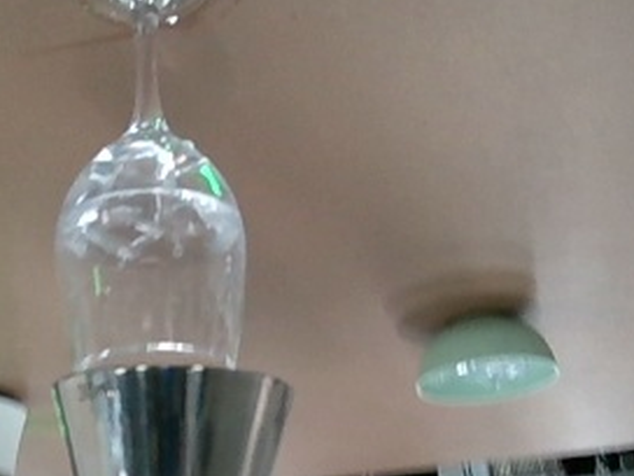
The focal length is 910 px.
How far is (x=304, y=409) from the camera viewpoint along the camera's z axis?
1146 mm

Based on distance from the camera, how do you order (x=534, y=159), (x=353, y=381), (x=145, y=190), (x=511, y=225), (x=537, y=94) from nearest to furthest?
(x=145, y=190) < (x=537, y=94) < (x=534, y=159) < (x=511, y=225) < (x=353, y=381)

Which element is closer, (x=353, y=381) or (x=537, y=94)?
(x=537, y=94)

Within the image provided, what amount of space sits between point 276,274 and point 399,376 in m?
0.352

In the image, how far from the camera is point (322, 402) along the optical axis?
3.673 feet

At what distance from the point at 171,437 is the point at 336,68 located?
40.1 cm

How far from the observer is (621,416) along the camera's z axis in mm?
1336

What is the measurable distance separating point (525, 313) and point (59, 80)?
55.8 cm

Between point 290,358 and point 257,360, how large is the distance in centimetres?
3.5

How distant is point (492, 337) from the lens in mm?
867

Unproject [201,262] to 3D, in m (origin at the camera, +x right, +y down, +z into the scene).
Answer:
(-0.046, 0.010, 0.355)

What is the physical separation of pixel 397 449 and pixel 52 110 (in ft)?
3.269

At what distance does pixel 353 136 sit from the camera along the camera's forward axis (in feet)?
1.902

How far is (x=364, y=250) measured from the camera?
28.76 inches

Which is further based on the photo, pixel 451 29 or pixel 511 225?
pixel 511 225

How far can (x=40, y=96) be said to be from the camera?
0.504 metres

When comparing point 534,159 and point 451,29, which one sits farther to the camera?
point 534,159

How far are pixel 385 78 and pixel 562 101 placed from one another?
116mm

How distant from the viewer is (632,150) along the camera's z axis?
0.634 metres

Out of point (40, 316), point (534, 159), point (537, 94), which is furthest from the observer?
point (40, 316)

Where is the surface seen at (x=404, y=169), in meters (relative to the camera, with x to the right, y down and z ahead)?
(0.057, -0.044, 0.623)

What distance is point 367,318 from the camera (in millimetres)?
868

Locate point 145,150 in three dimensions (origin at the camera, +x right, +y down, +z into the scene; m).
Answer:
(-0.071, -0.035, 0.373)
